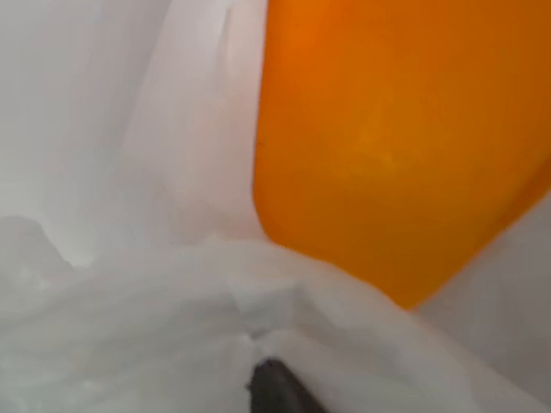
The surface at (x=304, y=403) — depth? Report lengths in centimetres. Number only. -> 9.3
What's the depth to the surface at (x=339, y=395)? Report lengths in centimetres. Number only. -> 12.9
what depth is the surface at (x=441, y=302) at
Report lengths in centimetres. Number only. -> 16.0
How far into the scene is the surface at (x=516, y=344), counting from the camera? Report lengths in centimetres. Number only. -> 15.9
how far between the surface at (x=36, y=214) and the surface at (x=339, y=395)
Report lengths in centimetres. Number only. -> 10.9
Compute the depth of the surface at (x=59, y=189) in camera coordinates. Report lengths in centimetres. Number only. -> 17.5
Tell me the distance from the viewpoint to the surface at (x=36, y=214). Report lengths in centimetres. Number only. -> 17.8
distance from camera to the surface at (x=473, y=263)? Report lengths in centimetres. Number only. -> 15.7
